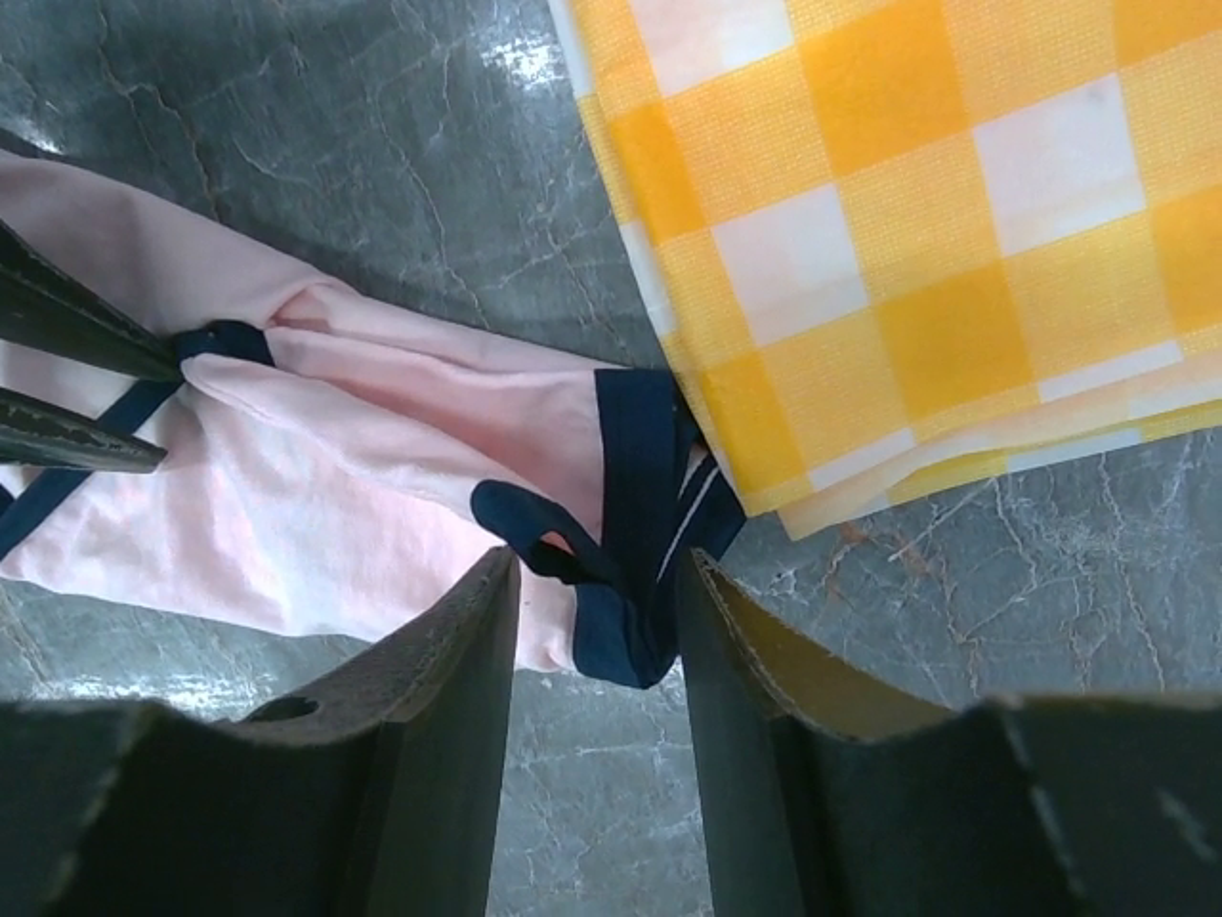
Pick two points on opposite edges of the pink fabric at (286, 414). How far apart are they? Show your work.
True size ≈ 8.7 cm
Opposite edges: (247, 624), (314, 270)
Apparent size = √((314 - 247)² + (624 - 270)²) = 360 px
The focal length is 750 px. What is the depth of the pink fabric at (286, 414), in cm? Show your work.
Depth = focal length × true size / apparent size = 750 × 8.7 / 360 = 18.1 cm
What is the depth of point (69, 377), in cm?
18.3
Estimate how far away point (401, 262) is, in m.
0.167
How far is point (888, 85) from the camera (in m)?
0.138
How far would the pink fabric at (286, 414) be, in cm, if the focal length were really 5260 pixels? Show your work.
Depth = focal length × true size / apparent size = 5260 × 8.7 / 360 = 127.1 cm
